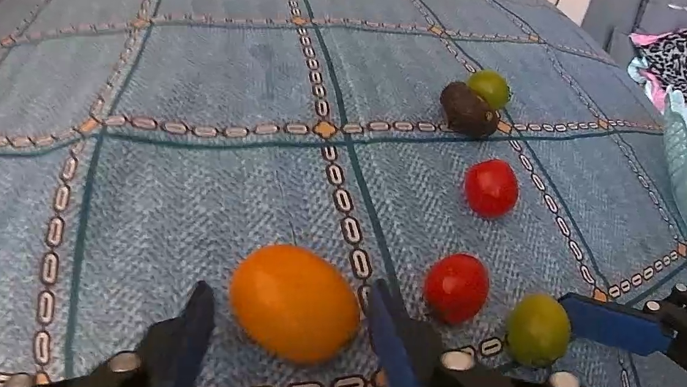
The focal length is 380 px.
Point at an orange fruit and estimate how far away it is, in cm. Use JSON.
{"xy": [295, 303], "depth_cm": 10.7}
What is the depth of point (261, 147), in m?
0.186
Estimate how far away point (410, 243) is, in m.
0.159
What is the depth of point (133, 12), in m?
0.268
